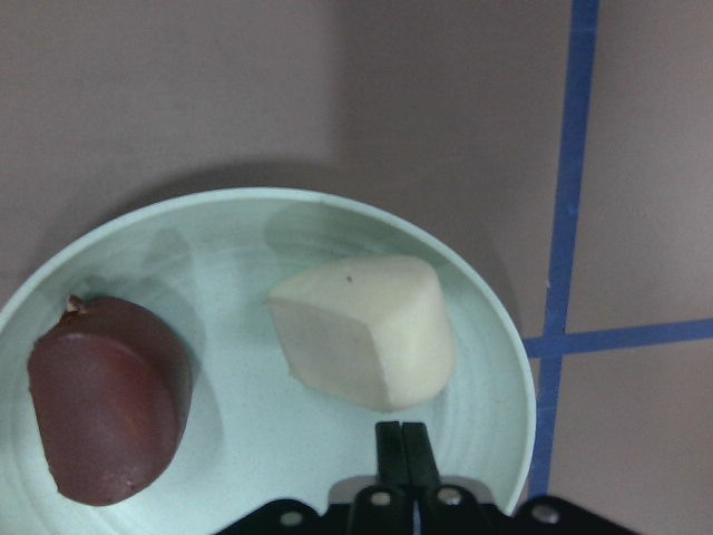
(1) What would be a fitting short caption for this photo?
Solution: Gripper over two items on a plate
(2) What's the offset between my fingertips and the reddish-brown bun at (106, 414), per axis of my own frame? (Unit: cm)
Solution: It needs 8.7 centimetres to the left, 1.6 centimetres up and 0.6 centimetres back.
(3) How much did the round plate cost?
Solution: The photo doesn't show the plate's price, so I can't tell.
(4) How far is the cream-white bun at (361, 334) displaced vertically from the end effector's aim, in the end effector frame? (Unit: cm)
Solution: Roughly 3.8 centimetres up.
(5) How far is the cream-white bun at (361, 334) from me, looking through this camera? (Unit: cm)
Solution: Roughly 15.6 centimetres from the viewpoint.
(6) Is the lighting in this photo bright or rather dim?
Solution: Rather dim
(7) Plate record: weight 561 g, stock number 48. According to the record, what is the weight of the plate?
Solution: 561 g
